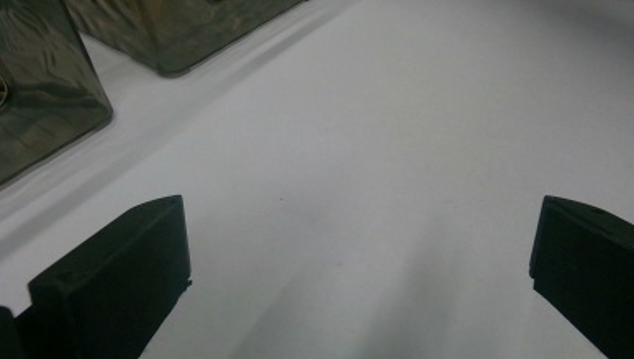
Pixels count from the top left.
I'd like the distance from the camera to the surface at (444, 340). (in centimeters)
It's roughly 12.5 centimeters from the lens.
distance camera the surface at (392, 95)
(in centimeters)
Roughly 21.5 centimeters from the viewpoint.
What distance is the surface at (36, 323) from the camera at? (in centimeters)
Estimated at 5.4 centimeters.
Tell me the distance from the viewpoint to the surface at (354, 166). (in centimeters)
It's 17.5 centimeters away.
